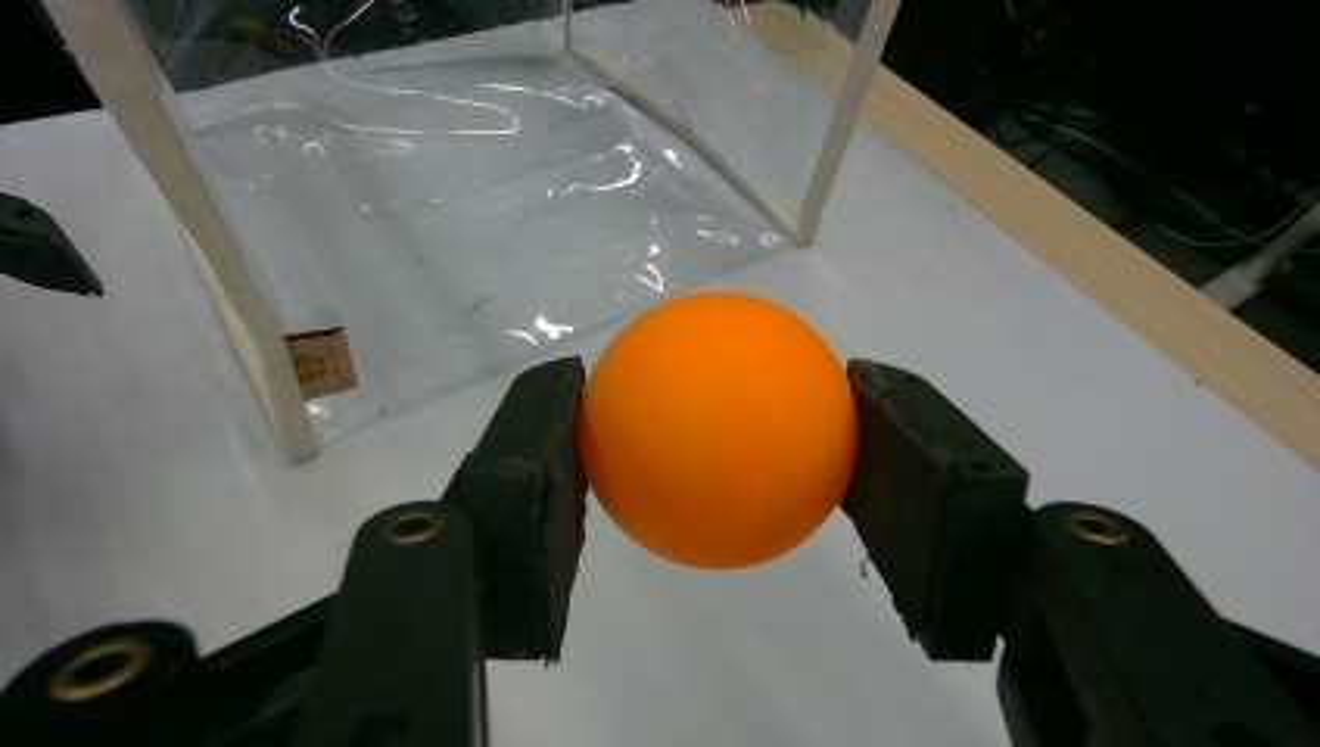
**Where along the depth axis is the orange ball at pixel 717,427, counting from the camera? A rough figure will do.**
0.07 m

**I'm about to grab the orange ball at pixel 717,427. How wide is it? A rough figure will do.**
0.03 m

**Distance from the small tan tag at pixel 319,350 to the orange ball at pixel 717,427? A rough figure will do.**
0.18 m

